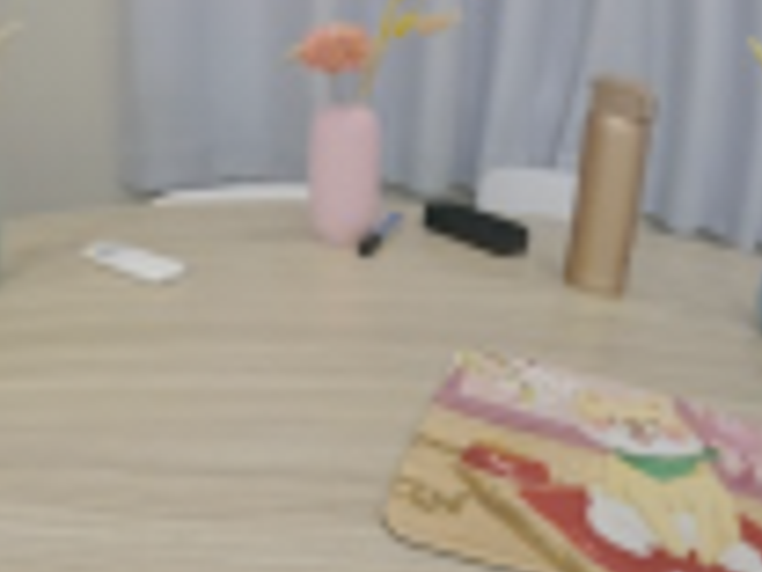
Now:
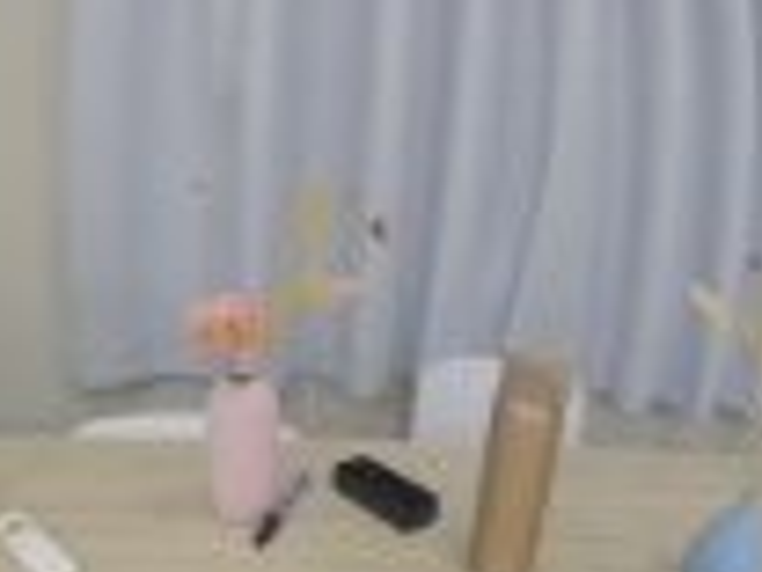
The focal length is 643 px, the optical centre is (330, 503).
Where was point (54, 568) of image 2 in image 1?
[158, 268]
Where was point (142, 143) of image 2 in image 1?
out of view
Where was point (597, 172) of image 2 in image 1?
[641, 12]
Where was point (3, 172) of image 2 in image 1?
[65, 2]
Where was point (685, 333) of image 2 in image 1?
[728, 167]
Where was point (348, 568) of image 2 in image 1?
[452, 272]
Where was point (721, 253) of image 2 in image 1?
[759, 96]
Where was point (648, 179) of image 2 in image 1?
[689, 24]
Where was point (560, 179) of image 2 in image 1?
[608, 14]
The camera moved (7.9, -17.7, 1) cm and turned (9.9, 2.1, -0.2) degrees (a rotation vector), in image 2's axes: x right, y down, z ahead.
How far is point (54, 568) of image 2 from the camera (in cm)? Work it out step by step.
Match in image 1: (158, 268)
Lens distortion: too large to triangulate
Estimated depth ≈ 55.3 cm
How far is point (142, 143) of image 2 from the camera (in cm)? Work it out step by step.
Match in image 1: out of view, so can't triangulate
Estimated depth ≈ 95.3 cm
